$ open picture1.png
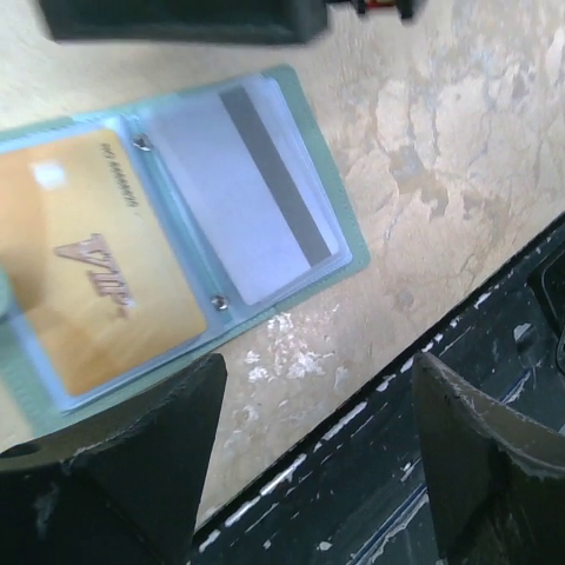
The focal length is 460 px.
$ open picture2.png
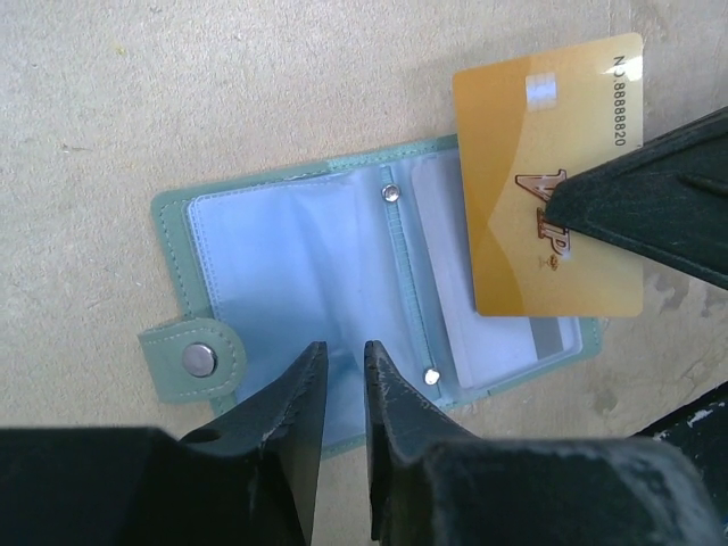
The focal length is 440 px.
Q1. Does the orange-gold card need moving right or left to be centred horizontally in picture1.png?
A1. right

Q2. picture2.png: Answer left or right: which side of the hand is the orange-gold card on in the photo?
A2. right

